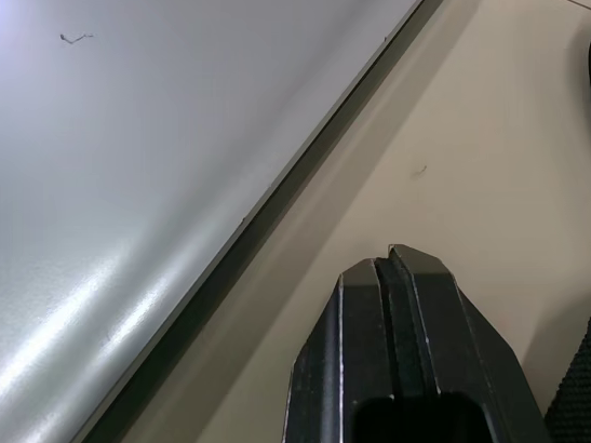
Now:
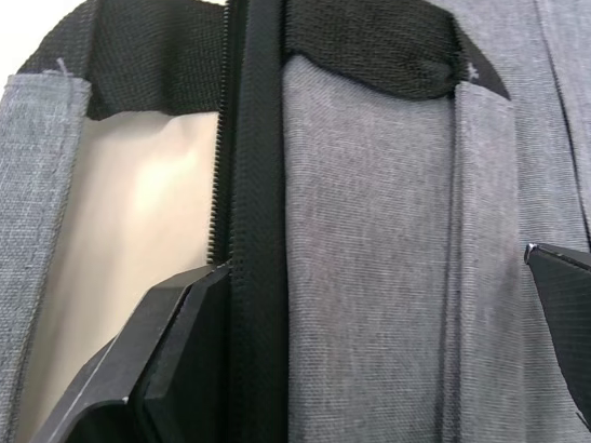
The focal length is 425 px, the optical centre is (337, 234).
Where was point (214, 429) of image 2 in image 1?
on the gripper
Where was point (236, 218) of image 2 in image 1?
moved
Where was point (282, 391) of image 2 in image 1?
moved
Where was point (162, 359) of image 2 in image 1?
on the gripper
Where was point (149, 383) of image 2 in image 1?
on the gripper
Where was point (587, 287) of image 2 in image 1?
on the gripper
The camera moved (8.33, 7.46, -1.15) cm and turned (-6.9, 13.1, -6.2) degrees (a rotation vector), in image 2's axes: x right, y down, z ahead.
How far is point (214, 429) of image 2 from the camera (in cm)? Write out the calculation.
Match in image 1: it moves with the camera, so can't triangulate
Depth ≈ 7.1 cm
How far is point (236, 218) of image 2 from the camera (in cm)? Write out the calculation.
Match in image 1: it moved, so can't triangulate
Depth ≈ 9.0 cm
